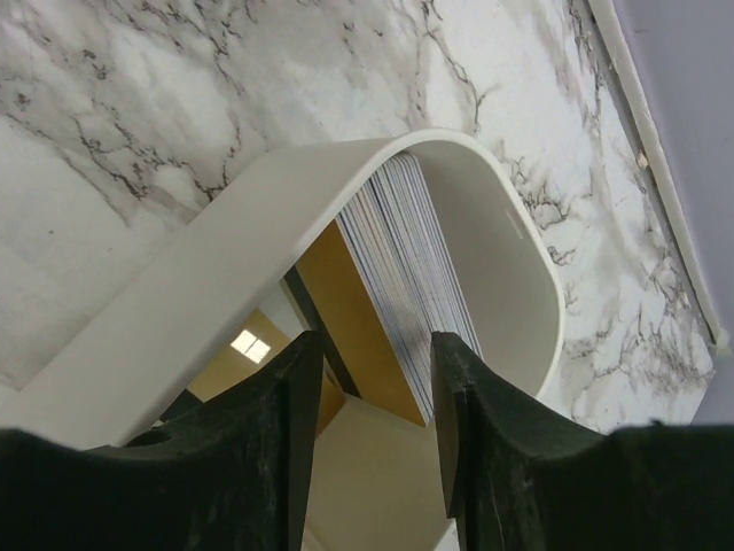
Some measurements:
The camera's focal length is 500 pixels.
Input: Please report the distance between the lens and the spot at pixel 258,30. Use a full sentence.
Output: The spot at pixel 258,30 sits 6.7 in from the camera.
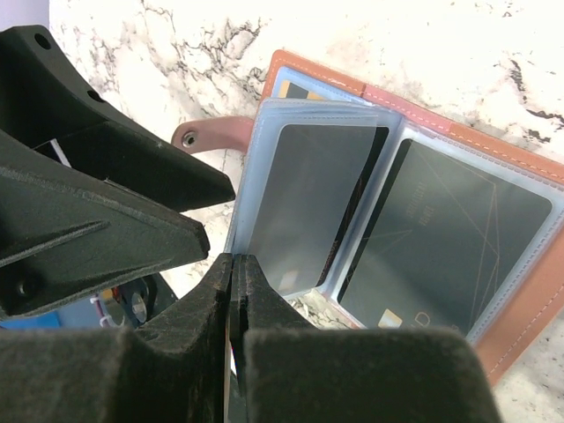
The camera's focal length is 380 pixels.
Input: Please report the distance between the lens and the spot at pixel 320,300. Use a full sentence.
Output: The spot at pixel 320,300 sits 8.2 in from the camera.
